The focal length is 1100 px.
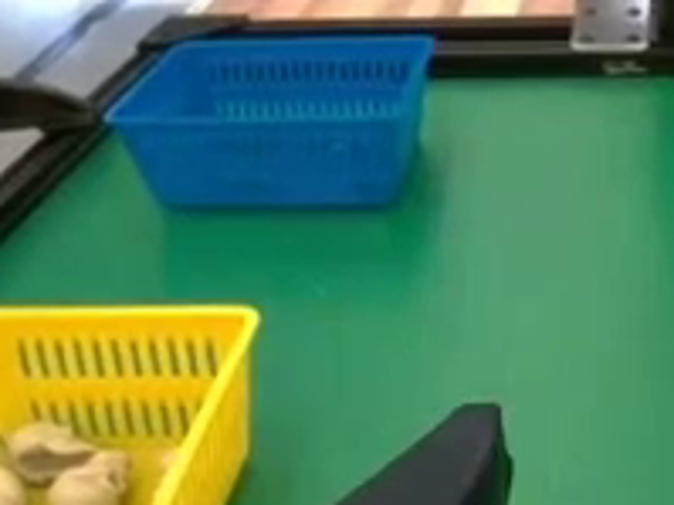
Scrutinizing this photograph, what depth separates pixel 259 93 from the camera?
669mm

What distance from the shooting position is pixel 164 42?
78.3 cm

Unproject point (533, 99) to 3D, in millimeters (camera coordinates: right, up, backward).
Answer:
(124, 95, -676)

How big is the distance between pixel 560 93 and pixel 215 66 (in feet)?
0.69

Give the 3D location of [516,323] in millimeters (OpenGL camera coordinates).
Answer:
(79, -31, -474)

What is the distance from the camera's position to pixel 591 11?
73.4 centimetres

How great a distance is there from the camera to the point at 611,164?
1.940ft

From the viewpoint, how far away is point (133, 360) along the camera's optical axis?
1.386 ft

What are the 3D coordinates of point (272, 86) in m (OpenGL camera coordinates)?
(-0.034, 0.098, -0.667)

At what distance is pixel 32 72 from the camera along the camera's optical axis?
3075 mm

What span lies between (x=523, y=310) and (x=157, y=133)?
0.686 ft

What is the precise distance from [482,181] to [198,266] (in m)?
0.15

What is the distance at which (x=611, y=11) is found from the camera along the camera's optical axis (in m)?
0.73

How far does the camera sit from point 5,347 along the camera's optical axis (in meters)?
0.43

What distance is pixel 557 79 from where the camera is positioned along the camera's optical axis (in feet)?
2.29
